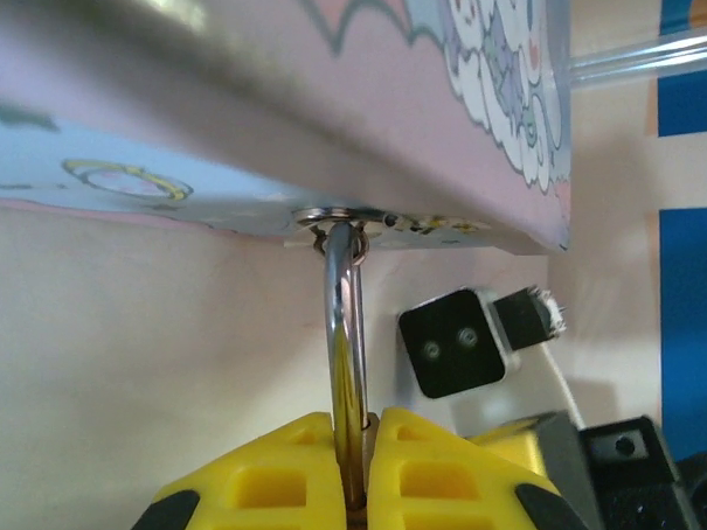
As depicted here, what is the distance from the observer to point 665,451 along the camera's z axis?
0.15m

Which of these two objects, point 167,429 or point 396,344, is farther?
point 396,344

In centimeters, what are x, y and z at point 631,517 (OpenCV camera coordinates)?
(8.6, 7.8, 14.1)

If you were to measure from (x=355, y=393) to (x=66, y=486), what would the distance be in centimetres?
6.1

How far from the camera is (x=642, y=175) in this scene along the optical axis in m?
0.65

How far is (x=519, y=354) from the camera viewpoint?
0.19 meters

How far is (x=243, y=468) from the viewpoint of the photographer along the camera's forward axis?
69 millimetres

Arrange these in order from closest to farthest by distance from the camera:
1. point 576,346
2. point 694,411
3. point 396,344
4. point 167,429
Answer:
point 167,429, point 396,344, point 694,411, point 576,346

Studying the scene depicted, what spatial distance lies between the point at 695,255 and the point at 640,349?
141mm

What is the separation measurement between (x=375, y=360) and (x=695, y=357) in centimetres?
55.2

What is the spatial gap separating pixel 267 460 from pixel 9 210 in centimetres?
6.2

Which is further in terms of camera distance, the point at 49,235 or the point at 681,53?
the point at 681,53

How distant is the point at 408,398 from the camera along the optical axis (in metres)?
0.22

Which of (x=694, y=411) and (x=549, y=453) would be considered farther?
(x=694, y=411)

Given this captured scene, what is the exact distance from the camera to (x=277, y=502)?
0.07 metres

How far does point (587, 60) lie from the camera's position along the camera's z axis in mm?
705

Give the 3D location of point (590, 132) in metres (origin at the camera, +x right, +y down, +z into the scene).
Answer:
(0.359, -0.201, 0.695)

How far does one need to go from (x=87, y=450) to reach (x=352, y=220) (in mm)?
70

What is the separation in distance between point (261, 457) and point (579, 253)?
2.211 feet

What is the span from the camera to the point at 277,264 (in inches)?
5.50

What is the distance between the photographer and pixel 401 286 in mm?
214

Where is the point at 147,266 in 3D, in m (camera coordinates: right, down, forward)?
(-0.046, 0.000, 0.102)

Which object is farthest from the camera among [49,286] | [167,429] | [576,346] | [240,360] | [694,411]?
[576,346]
